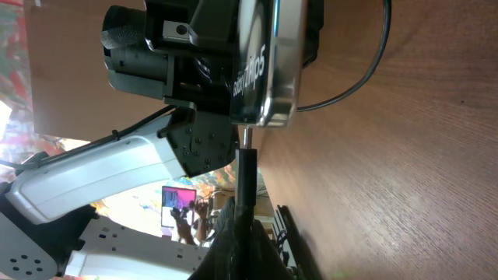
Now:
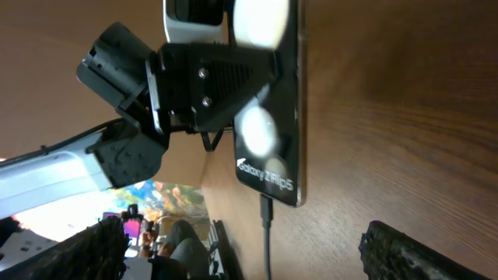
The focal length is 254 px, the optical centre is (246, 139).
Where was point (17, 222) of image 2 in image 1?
[94, 208]
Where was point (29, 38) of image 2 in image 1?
[88, 19]
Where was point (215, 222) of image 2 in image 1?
[279, 207]
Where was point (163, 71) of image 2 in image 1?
moved
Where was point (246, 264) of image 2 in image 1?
[323, 260]
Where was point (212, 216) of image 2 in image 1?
[275, 200]
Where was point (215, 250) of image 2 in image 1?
[285, 240]
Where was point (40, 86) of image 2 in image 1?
[101, 68]
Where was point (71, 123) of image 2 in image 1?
[131, 103]
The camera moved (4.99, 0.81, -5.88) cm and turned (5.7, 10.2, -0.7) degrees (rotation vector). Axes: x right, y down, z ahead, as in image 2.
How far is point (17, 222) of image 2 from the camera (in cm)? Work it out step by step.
Same point in image 1: (94, 208)
Lens distortion: small
With the camera's turn undone = (94, 208) rotated by (-5.7, -10.2, 0.7) degrees = (16, 246)
Parallax in y = 246 - 222 = 24 px
Pixels from centre = 246 - 139 = 107 px
Depth = (focal length · move down - pixels from centre · move ahead) / parallax = (254 · 0.81 - 107 · (-5.88)) / 24 = (205.74 - (-629.16)) / 24 = 834.9 / 24 = 34.8 cm
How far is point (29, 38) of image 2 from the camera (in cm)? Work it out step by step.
Same point in image 1: (88, 19)
Lens distortion: small
With the camera's turn undone = (88, 19) rotated by (-5.7, -10.2, 0.7) degrees = (28, 32)
Parallax in y = 32 - 38 = -6 px, too small to triangulate
Depth by eye ≈ 71.4 cm
